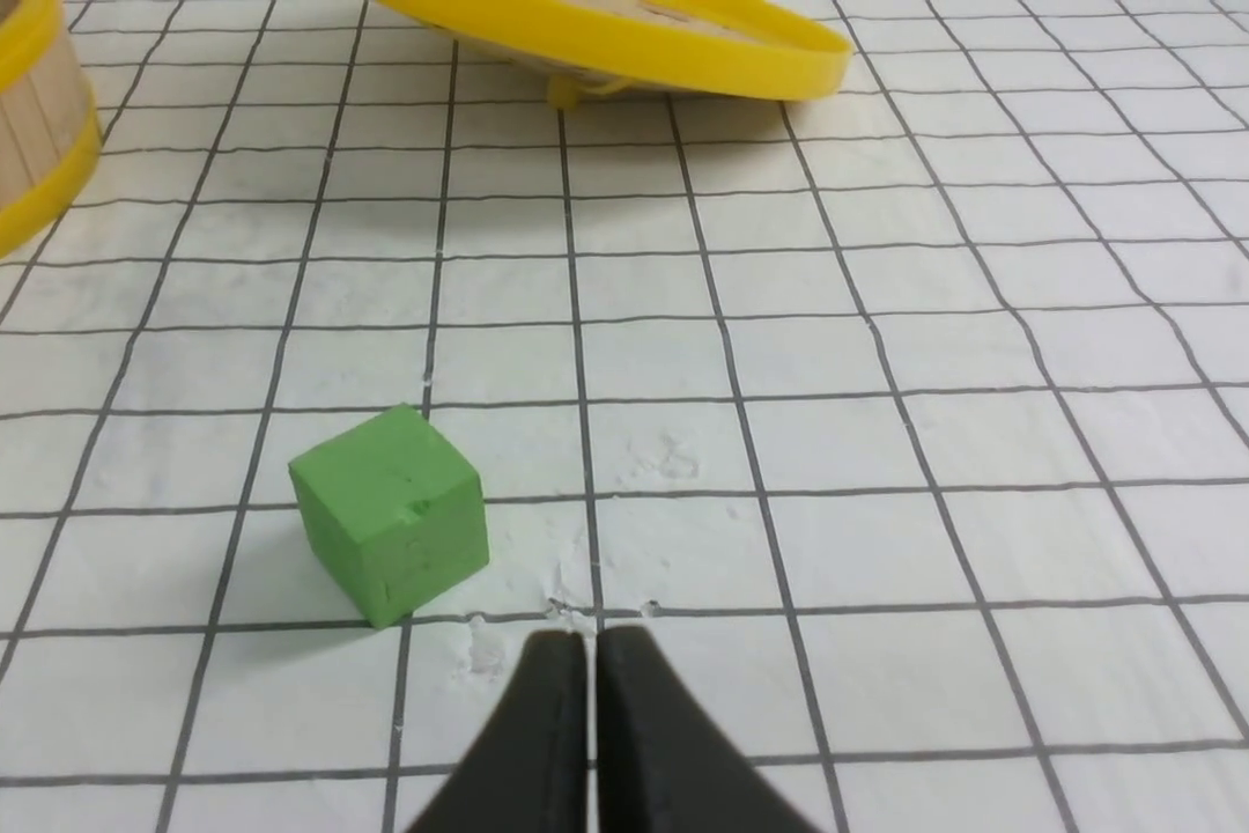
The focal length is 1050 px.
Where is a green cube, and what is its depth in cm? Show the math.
Pixel: (390, 508)
Edges: (344, 433), (446, 591)
Size in pixels = sqrt((446 - 344)**2 + (591 - 433)**2) = 188 px
Real size ~ 4.8 cm
Depth = focal length * real size / size in pixels = 1050 * 4.8 / 188 = 26.8 cm
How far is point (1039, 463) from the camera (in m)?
0.303
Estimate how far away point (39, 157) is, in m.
0.387
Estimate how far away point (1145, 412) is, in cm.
31.9
